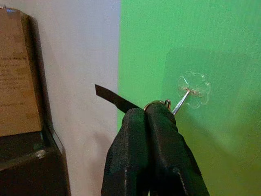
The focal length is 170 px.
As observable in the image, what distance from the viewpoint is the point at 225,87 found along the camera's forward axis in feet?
0.30

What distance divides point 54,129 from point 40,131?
45 millimetres

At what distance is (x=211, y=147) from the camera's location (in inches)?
4.18

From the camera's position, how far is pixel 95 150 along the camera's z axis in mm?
289

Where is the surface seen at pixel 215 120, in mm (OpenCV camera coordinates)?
(52, 15, 100)

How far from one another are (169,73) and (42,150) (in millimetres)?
493

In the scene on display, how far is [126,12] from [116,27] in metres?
0.02

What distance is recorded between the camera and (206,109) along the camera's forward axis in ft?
0.34

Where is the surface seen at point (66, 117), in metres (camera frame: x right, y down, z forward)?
(-0.160, 0.054, 0.417)

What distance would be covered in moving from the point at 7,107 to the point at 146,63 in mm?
544

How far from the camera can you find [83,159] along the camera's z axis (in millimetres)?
357

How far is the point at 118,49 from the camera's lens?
17.7 cm

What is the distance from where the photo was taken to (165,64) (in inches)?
4.94

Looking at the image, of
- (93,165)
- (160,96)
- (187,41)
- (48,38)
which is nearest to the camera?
(187,41)

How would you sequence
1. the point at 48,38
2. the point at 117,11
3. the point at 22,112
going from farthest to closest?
the point at 22,112 → the point at 48,38 → the point at 117,11

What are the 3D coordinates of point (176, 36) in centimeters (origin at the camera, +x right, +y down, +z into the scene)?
(3.2, -4.1, 11.4)

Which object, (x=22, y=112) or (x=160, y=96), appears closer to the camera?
(x=160, y=96)

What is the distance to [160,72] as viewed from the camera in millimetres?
131

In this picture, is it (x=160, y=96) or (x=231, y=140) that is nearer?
(x=231, y=140)

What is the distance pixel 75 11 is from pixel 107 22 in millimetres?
105

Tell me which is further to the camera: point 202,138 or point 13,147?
point 13,147

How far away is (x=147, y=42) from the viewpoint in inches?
5.44

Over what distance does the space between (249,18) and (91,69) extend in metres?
0.20
